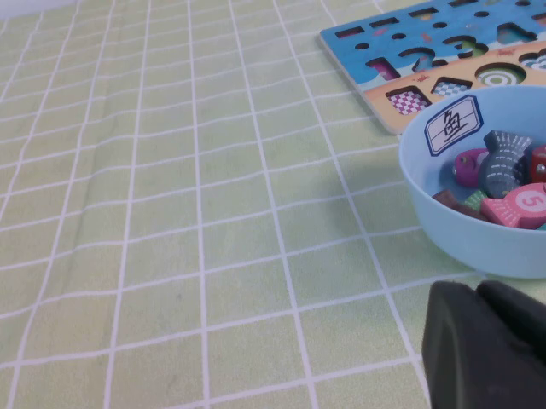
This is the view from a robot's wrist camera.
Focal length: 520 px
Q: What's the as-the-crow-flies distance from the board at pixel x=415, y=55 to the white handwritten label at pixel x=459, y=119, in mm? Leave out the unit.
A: 147
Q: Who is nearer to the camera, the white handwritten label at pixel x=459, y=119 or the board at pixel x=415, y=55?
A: white handwritten label
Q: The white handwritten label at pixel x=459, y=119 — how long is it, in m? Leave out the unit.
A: 0.037
